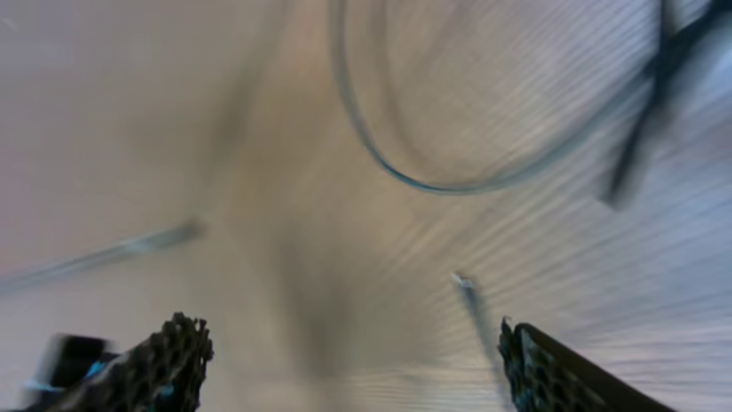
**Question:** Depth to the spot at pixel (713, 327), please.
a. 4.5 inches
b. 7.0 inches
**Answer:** b.

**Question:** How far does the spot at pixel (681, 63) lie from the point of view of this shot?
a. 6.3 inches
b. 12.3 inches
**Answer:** a.

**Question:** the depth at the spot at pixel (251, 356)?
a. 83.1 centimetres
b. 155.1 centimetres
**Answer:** a.

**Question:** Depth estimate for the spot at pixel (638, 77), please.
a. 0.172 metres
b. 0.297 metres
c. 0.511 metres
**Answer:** a.

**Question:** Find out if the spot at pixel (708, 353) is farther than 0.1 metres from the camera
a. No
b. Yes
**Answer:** b.

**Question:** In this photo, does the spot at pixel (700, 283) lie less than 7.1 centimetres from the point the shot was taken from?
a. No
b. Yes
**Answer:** a.

